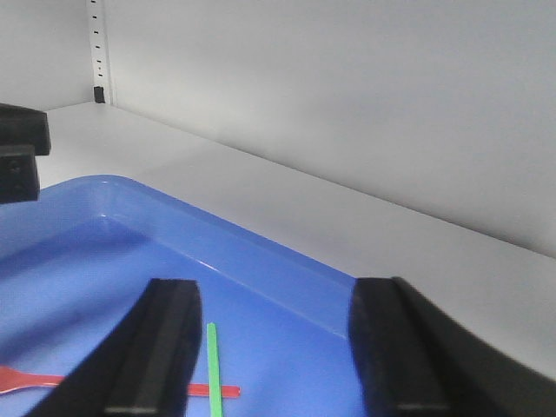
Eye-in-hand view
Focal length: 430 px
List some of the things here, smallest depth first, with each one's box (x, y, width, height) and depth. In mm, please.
red plastic spoon: [0, 366, 241, 32], 214 mm
green plastic stick: [207, 323, 16, 94], 223 mm
blue plastic tray: [0, 175, 364, 242], 306 mm

